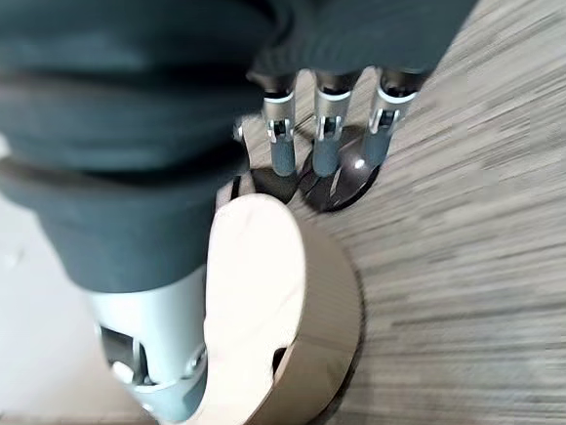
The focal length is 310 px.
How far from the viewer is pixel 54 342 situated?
72.1 cm

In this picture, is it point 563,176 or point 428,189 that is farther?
point 428,189

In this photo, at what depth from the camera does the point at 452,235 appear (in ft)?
2.36

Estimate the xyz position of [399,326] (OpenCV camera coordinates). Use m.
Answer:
(0.262, 0.258, 0.695)

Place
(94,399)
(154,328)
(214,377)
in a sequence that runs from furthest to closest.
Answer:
1. (94,399)
2. (214,377)
3. (154,328)

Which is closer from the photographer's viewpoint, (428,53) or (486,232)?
(428,53)

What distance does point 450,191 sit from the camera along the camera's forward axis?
765 millimetres

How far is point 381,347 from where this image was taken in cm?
69.9

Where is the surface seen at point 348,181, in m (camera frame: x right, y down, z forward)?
(0.197, -0.091, 0.942)

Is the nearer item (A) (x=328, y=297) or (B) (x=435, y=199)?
(A) (x=328, y=297)

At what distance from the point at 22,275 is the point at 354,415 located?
86.4 cm

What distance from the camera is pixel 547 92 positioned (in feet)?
2.39

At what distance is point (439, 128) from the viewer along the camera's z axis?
857 mm

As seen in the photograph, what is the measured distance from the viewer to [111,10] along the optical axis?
0.117 feet

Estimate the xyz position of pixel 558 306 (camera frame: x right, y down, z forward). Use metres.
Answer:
(0.481, 0.165, 0.553)

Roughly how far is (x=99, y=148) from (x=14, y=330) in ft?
3.00

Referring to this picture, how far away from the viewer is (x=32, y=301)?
2.372 ft

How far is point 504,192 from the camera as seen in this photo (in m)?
0.69

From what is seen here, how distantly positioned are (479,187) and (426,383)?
17.42 inches

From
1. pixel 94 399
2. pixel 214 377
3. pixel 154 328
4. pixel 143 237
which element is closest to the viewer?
pixel 143 237

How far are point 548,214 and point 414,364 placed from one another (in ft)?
1.30

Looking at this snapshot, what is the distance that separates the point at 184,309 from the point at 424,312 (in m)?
0.71

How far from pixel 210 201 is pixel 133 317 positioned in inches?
1.79
